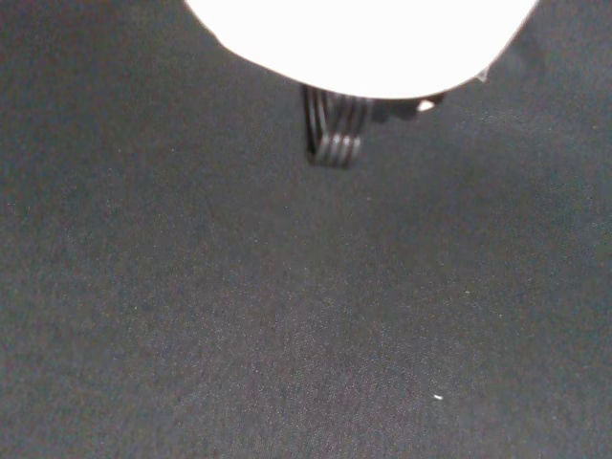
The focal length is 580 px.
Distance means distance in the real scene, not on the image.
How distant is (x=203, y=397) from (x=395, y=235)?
9.1 cm

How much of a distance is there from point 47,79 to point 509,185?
0.167 metres

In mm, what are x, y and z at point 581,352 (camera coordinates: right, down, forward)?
(101, 45, 219)

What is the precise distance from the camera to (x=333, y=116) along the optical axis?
0.644 ft

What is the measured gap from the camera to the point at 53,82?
0.203 metres

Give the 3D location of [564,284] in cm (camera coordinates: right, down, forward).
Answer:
(9.4, 2.0, 21.7)

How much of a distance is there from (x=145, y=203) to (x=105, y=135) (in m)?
0.027

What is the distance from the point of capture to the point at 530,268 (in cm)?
21.6

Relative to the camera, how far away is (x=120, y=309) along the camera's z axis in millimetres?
208

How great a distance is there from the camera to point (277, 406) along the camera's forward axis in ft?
0.698

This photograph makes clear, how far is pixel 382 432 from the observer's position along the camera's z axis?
215 mm

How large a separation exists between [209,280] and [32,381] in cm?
7.1

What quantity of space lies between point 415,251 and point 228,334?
0.074 meters

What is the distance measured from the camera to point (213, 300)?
0.689 feet

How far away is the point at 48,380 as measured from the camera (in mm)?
208

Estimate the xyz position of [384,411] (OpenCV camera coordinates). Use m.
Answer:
(0.028, 0.067, 0.215)

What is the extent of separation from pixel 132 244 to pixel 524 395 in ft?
0.503

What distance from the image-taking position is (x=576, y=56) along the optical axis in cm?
21.3
